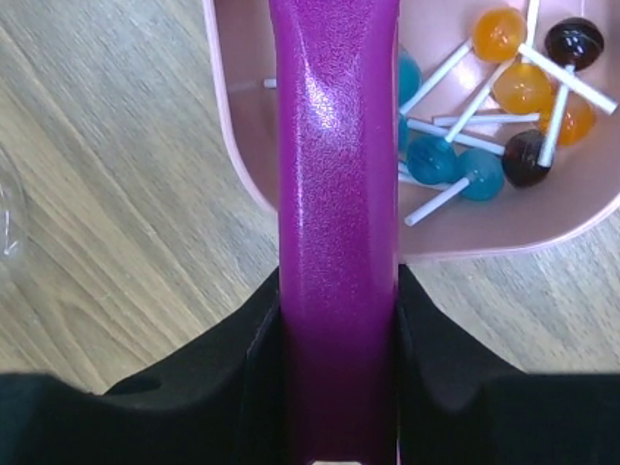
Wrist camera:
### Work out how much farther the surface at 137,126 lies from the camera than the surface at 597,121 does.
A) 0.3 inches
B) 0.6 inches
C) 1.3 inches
C

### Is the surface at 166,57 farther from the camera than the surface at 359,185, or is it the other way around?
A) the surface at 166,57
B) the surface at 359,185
A

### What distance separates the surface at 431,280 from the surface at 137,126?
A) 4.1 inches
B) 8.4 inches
A

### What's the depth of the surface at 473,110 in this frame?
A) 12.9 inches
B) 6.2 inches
B

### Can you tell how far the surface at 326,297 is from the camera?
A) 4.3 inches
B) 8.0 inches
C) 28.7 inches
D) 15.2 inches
A

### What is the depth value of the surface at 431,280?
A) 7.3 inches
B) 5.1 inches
A

